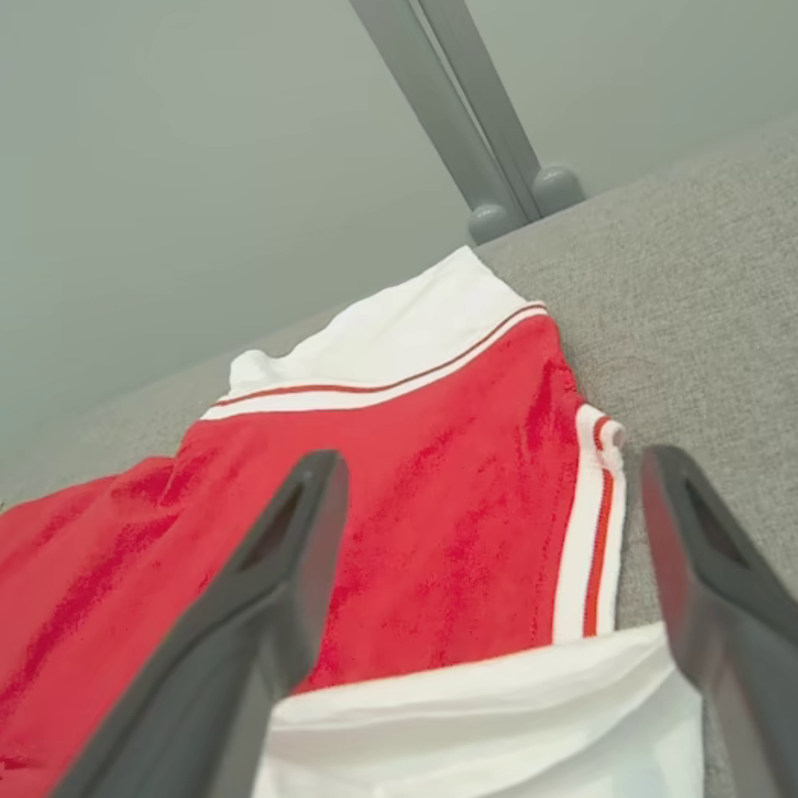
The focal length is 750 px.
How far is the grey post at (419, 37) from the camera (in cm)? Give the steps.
Actual size ≈ 6.8 cm
Opposite edges: (382, 58), (469, 11)
Size in the image = √((469 - 382)² + (58 - 11)²) = 99 px
Distance from the camera = focal length × actual size / size in the image = 750 × 6.8 / 99 = 51.5 cm
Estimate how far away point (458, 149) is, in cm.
57.2
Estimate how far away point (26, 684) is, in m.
0.252
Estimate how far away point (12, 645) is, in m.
0.264
